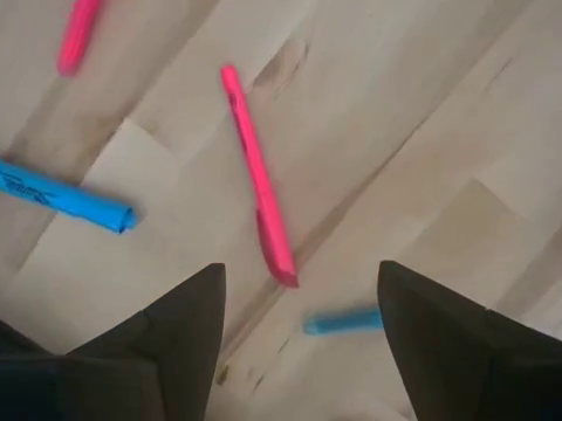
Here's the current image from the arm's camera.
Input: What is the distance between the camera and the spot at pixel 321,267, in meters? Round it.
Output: 0.25m
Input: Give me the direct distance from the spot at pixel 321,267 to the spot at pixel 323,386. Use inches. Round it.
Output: 3in
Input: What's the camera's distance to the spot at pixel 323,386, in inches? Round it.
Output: 10in
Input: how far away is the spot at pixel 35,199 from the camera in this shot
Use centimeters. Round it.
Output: 21cm
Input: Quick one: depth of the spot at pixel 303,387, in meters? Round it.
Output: 0.26m
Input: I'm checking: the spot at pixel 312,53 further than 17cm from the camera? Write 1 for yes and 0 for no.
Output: 1
